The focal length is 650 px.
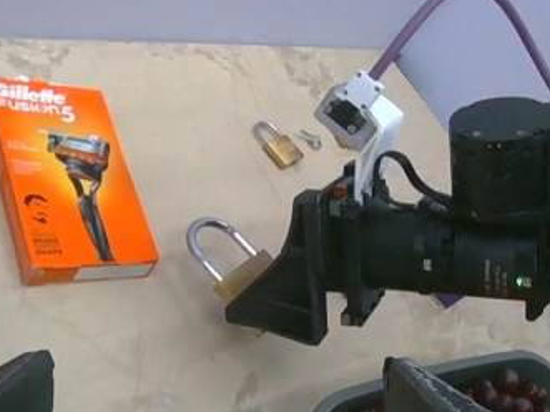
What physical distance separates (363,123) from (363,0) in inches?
19.54

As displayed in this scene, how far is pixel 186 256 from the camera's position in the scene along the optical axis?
21.23 inches

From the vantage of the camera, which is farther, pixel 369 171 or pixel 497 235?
pixel 369 171

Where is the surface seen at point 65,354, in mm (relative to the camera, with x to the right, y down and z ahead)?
(-142, 101, 426)

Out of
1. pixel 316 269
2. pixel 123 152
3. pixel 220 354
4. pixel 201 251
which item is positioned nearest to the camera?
pixel 316 269

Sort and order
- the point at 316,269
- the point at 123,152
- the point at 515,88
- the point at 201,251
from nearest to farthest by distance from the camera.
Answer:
the point at 316,269 < the point at 201,251 < the point at 123,152 < the point at 515,88

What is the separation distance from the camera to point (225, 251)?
567 millimetres

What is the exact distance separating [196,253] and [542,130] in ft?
0.932

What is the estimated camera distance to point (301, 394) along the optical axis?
1.692 feet

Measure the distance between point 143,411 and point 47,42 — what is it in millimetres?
361

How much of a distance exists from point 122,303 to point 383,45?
65.1 centimetres

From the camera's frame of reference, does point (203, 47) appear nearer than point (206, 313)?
No

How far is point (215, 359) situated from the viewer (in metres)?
0.491

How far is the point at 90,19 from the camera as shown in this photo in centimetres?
62.5

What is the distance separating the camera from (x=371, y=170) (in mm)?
427

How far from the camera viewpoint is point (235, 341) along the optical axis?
512mm

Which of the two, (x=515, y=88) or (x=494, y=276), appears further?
(x=515, y=88)

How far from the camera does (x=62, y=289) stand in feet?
1.496

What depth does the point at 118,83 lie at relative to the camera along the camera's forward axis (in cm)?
62.6

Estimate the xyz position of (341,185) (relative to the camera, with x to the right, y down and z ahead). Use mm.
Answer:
(42, -13, 420)

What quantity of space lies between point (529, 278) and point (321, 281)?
4.85 inches

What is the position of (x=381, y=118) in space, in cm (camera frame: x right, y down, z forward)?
(6.6, -5.4, 41.3)

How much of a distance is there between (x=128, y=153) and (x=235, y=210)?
0.358 feet
